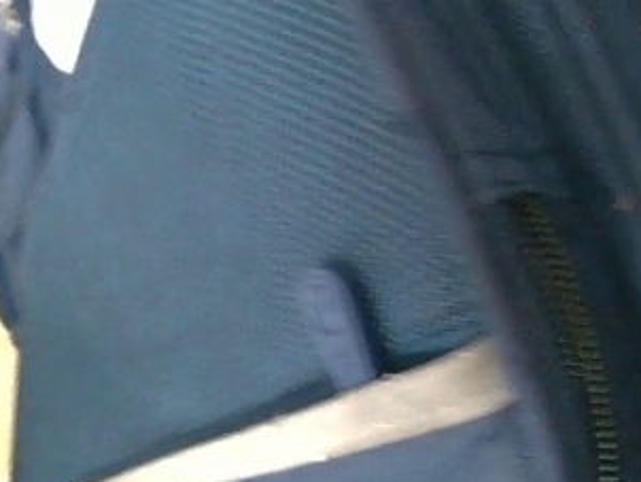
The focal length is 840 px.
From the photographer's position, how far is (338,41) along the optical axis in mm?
126

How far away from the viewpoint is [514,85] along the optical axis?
12.0cm

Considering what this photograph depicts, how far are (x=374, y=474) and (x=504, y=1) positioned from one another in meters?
0.074

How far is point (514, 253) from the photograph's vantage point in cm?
11.3

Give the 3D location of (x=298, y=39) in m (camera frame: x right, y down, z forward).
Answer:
(-0.003, -0.031, 0.133)

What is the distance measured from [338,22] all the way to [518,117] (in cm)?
3.0

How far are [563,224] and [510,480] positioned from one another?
0.037 metres

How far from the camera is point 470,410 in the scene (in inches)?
4.45

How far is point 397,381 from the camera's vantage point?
12.3cm

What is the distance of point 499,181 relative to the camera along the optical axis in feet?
0.378

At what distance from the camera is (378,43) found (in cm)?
12.0

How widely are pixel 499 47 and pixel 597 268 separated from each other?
35mm

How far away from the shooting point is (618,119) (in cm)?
11.6

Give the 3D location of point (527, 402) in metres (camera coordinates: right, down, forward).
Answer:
(0.027, 0.021, 0.106)

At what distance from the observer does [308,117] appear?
0.135m

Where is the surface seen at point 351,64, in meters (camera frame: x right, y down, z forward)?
(0.005, -0.026, 0.125)
